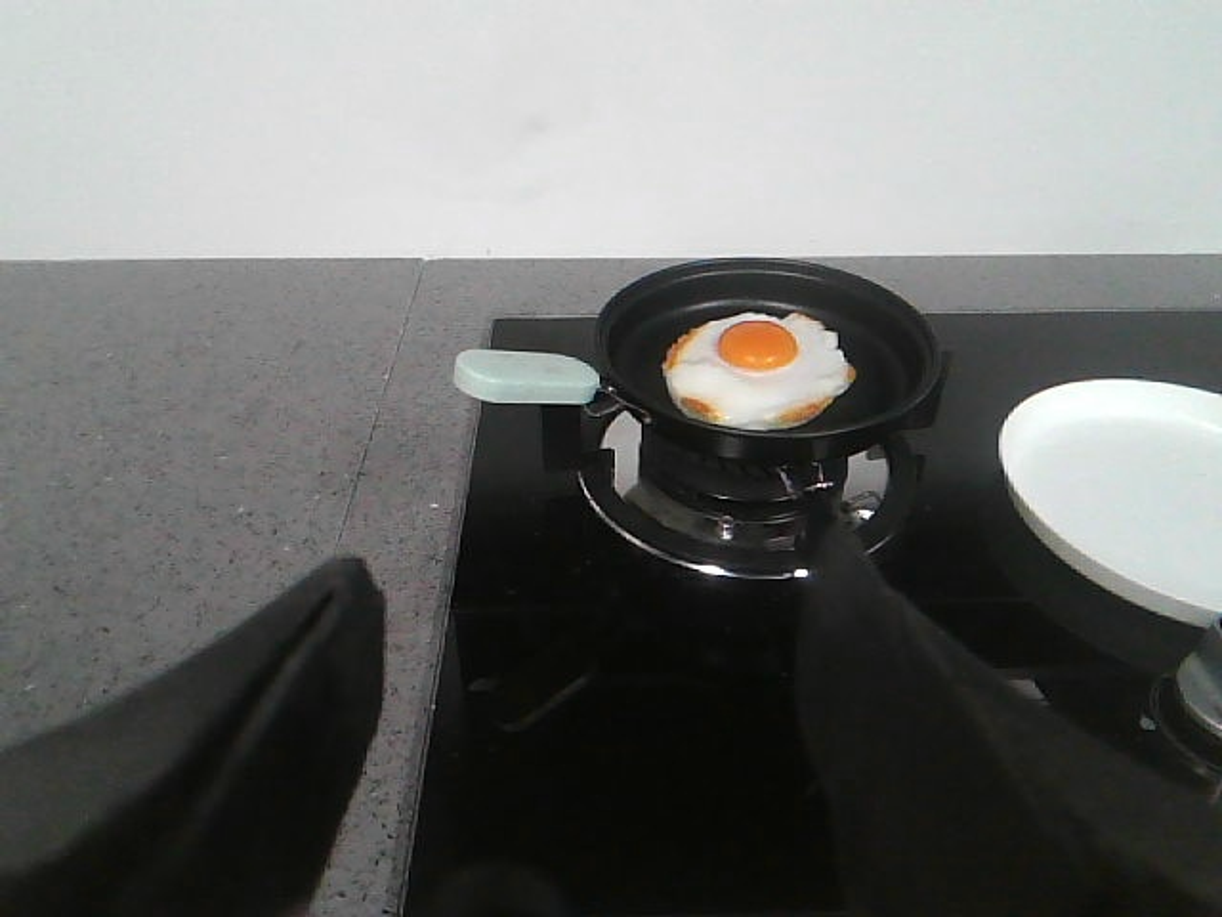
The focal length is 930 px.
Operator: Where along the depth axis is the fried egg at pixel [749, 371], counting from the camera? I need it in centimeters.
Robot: About 45.2 cm.
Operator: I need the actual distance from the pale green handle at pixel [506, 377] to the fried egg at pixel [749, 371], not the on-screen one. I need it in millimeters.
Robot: About 133 mm.
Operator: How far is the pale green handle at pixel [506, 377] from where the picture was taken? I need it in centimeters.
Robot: About 37.4 cm.
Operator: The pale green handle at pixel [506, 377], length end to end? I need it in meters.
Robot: About 0.061 m.
